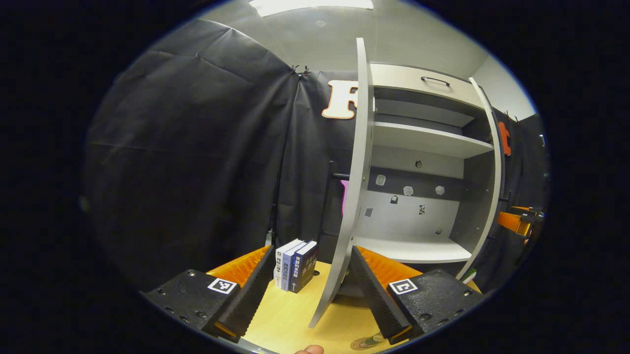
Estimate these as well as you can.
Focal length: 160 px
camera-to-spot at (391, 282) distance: 7 cm
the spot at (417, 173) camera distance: 59 cm
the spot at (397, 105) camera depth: 53 cm
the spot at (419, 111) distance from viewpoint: 51 cm
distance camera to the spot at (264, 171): 74 cm
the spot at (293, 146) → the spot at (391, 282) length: 81 cm
